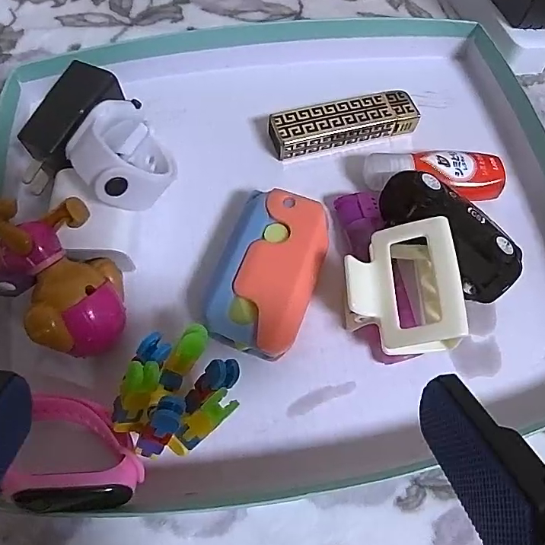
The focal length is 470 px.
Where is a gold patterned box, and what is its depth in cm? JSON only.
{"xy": [343, 132], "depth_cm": 22.7}
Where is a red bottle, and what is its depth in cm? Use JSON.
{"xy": [450, 170], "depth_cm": 20.7}
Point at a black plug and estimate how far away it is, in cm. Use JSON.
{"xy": [65, 117], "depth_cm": 20.9}
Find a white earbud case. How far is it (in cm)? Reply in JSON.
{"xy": [122, 163], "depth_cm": 18.2}
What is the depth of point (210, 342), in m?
0.20
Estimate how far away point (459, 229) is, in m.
0.19
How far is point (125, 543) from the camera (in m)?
0.17
